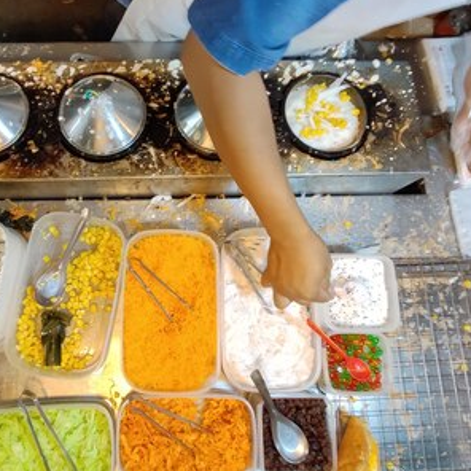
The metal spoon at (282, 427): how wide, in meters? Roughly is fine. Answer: about 0.04 m
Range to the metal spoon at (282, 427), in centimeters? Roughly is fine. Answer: about 111 cm
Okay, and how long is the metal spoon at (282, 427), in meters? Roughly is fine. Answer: about 0.17 m
